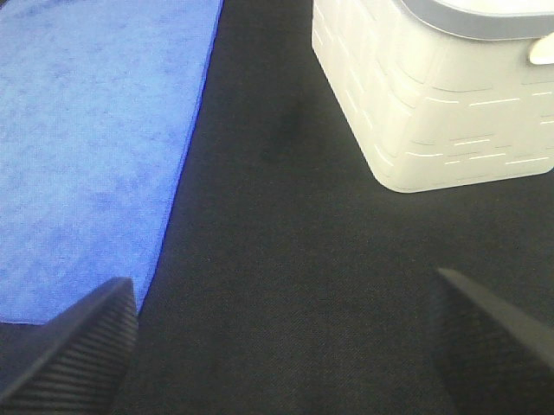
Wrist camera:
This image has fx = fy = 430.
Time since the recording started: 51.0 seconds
Prompt: checking depth order, the spot at pixel column 35, row 12 or the towel at column 87, row 147 nearer the camera?
Response: the towel at column 87, row 147

Prompt: What's the spatial distance between the bin at column 433, row 104 and the towel at column 87, row 147? A rough figure will do.
Response: 353mm

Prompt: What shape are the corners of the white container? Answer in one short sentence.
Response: The white container has rounded corners.

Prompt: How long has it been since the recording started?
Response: 51.0 seconds

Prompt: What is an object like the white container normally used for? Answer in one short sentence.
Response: It is normally used for holding or storing things.

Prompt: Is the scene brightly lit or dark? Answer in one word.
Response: Bright

